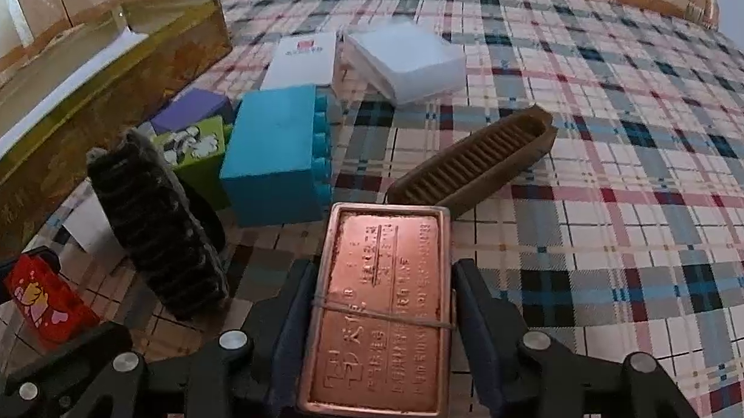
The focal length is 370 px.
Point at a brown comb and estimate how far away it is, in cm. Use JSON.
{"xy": [463, 174], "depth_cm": 15.6}
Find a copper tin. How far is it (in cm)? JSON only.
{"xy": [385, 256], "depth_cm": 11.5}
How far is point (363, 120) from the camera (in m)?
0.208
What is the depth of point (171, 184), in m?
0.115
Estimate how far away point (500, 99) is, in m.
0.218
